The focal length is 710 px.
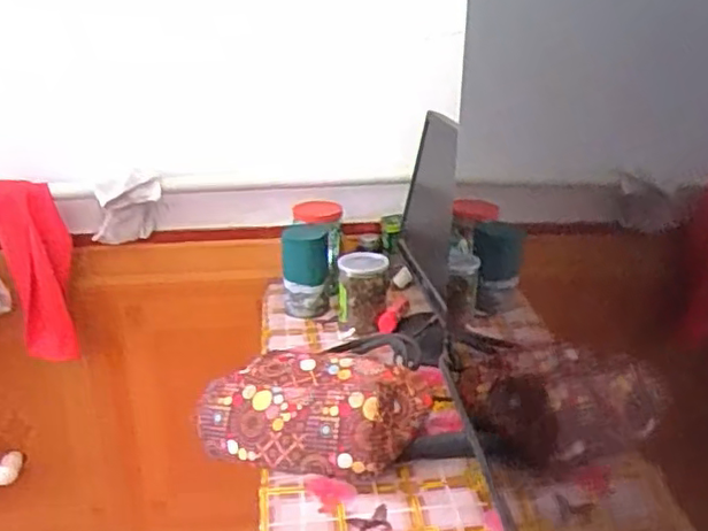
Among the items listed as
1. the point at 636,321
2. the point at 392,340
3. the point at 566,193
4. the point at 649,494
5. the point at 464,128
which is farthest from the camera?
the point at 636,321

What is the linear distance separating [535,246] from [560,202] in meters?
0.122

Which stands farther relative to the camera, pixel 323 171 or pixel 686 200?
pixel 686 200

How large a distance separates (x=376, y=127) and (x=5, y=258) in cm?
72.2

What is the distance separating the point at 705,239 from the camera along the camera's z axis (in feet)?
5.232

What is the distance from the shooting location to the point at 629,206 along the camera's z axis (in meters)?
1.502

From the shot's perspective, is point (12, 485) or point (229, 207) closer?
point (229, 207)

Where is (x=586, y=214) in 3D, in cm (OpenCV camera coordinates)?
(50.9, -11.2, 154.1)

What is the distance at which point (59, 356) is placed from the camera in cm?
140.7

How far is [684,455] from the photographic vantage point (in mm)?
1779

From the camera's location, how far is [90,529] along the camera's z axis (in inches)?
67.04

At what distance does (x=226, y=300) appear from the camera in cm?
148.1

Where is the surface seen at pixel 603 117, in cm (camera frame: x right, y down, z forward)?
(46.4, -27.4, 130.7)

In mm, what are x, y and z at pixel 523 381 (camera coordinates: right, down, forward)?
(227, 154, 946)

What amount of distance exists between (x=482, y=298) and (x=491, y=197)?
21.7 cm

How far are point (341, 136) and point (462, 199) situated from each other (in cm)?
30.1

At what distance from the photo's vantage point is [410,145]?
1354 millimetres

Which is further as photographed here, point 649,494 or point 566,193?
point 566,193

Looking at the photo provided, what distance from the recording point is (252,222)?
1428 mm

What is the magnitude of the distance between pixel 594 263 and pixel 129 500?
1220mm

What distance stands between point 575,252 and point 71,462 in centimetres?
119.8

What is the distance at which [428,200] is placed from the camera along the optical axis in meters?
1.478

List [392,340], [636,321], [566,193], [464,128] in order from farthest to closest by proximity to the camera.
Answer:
1. [636,321]
2. [566,193]
3. [464,128]
4. [392,340]
